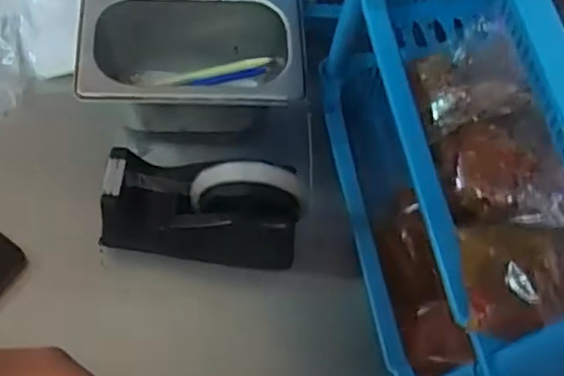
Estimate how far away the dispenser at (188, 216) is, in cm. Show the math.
Edge pixels: (100, 199), (300, 220)
Real span ≈ 15.9 cm
Span in the image = √((300 - 100)² + (220 - 199)²) = 201 px
Focal length ≈ 650 px
Depth = focal length × real span / span in the image = 650 × 15.9 / 201 = 51.4 cm
